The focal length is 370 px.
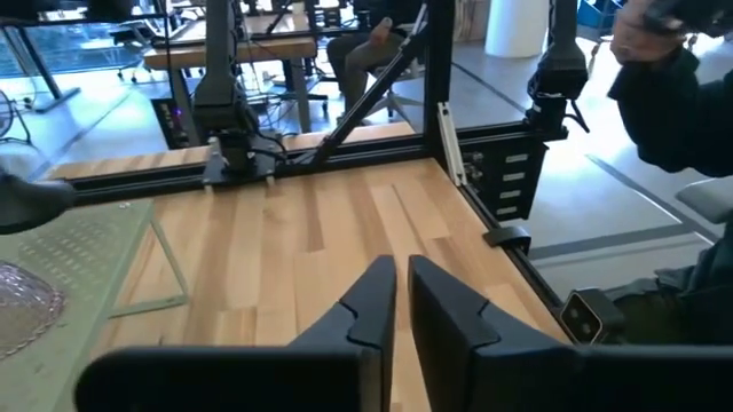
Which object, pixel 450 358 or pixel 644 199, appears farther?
pixel 644 199

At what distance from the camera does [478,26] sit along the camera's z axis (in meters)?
4.889

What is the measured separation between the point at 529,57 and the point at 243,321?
4.932 meters

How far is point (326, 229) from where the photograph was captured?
1.906 feet

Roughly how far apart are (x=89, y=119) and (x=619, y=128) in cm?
473.5

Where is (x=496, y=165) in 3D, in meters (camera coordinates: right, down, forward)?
(0.272, -0.096, 0.792)

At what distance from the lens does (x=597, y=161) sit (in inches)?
99.48

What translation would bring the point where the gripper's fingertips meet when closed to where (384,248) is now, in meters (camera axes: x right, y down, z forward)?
(0.012, 0.037, 0.426)

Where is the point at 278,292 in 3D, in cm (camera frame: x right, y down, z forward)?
(-11.5, 10.5, 47.6)

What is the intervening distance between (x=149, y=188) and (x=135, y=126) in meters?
3.208

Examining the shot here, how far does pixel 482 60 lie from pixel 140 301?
195.29 inches

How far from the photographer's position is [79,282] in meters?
0.302

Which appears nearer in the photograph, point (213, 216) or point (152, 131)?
point (213, 216)

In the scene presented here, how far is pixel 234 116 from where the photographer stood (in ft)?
2.041

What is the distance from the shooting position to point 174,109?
2362 millimetres

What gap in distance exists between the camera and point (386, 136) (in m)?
0.835

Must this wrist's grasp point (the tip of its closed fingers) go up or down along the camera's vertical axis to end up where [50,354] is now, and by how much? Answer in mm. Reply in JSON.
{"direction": "down", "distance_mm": 77}

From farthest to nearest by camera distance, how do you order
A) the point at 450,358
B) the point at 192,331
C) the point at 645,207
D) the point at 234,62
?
the point at 645,207, the point at 234,62, the point at 192,331, the point at 450,358

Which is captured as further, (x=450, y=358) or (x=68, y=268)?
(x=68, y=268)

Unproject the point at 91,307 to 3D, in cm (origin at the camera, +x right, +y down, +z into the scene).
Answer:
(-21.1, 7.4, 27.9)

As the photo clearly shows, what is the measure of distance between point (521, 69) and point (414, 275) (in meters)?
4.764

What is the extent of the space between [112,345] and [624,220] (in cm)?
228.3

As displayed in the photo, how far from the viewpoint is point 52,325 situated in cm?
26.6

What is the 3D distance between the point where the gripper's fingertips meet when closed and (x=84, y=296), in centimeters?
29.8

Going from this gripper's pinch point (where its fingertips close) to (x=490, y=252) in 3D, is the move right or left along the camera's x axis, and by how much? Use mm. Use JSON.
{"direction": "right", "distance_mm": 159}

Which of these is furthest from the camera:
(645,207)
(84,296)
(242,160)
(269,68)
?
(269,68)

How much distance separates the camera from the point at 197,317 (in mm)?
447
